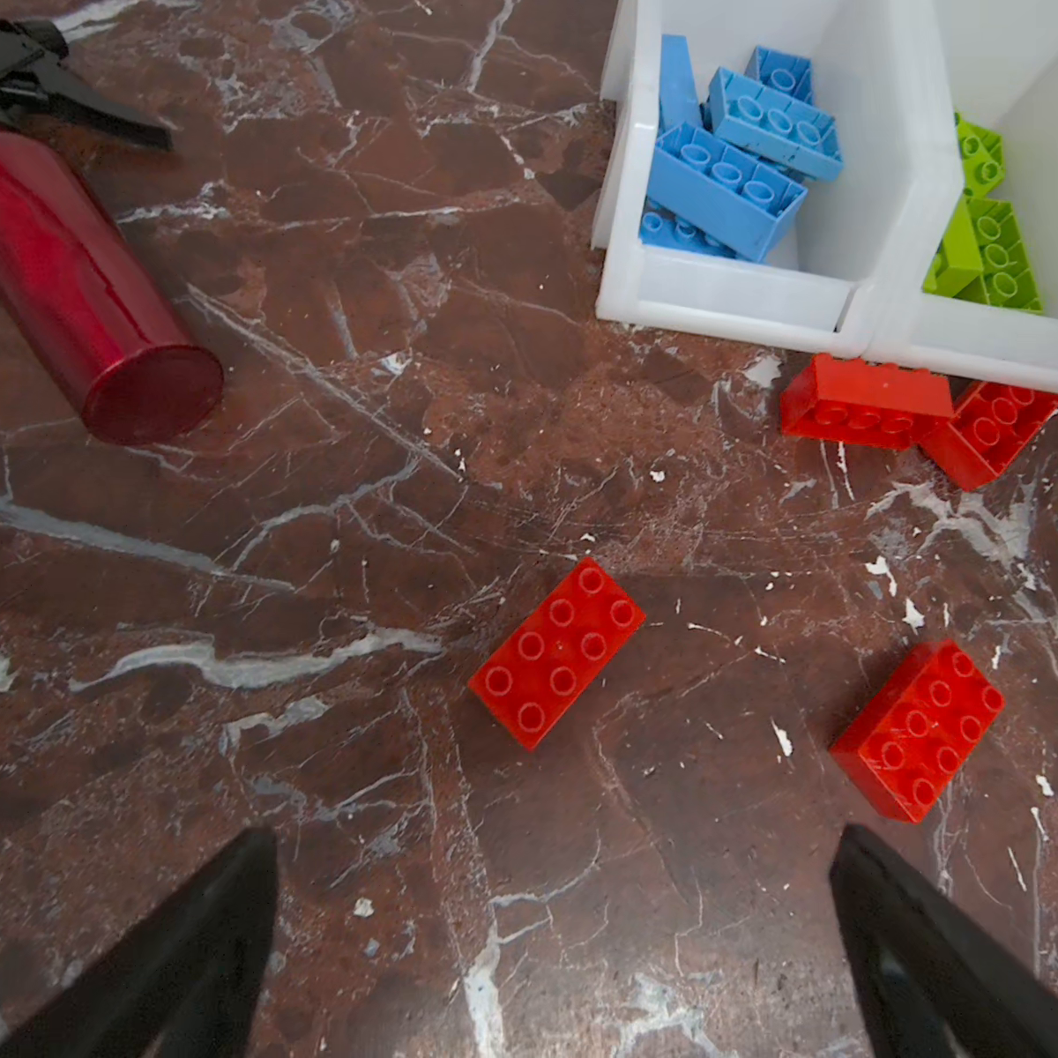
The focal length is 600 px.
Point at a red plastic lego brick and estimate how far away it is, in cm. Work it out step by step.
Position in the image: (530, 681)
Endpoints: (498, 717), (621, 588)
Span in pixels = √((621 - 498)² + (717 - 588)²) = 178 px
Real span ≈ 6.3 cm
Distance from the camera = focal length · real span / span in pixels = 600 · 6.3 / 178 = 21.2 cm
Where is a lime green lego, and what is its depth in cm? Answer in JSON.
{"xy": [958, 266], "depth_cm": 27.7}
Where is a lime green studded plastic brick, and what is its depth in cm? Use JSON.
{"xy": [982, 145], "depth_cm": 33.6}
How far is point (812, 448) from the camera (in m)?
0.28
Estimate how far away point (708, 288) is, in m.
0.25
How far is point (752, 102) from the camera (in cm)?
26.8
